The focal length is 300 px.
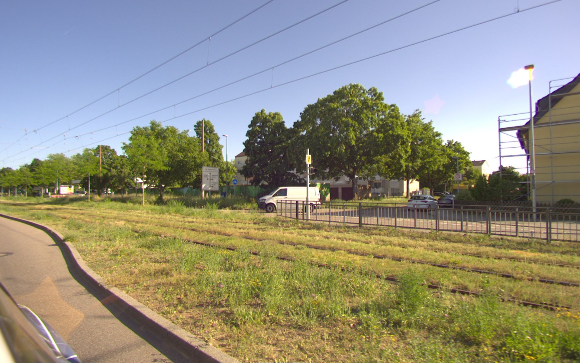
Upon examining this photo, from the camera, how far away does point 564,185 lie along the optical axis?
2191 cm

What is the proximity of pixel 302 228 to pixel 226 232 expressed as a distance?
3.19 metres

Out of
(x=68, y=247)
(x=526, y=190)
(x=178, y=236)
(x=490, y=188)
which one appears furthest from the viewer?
(x=490, y=188)

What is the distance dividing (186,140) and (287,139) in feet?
47.3

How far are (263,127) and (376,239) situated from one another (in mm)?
27956

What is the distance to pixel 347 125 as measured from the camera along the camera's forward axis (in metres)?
28.6

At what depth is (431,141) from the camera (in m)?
45.3

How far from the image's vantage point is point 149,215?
22.0 metres

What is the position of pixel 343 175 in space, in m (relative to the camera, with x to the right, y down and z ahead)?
(6.47, -0.53, 33.91)

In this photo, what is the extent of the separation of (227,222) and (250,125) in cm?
2194

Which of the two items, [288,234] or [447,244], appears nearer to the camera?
[447,244]

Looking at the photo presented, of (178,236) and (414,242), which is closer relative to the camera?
(414,242)

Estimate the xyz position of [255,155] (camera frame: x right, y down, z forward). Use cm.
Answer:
(-346, -287, 3489)

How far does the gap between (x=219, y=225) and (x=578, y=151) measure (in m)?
25.4

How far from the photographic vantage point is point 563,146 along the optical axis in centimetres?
2200

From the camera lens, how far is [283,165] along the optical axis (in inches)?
1297

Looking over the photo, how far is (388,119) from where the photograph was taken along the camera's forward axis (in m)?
30.6

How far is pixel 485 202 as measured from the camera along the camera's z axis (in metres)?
20.4

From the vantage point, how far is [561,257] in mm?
6746

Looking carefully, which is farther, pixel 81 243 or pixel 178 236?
pixel 178 236

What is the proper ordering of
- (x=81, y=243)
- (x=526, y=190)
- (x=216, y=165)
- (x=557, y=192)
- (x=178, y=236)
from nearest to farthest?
(x=81, y=243) < (x=178, y=236) < (x=526, y=190) < (x=557, y=192) < (x=216, y=165)

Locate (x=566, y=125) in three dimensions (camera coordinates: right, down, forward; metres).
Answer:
(20.18, -3.80, 21.62)

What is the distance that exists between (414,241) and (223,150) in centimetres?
4082
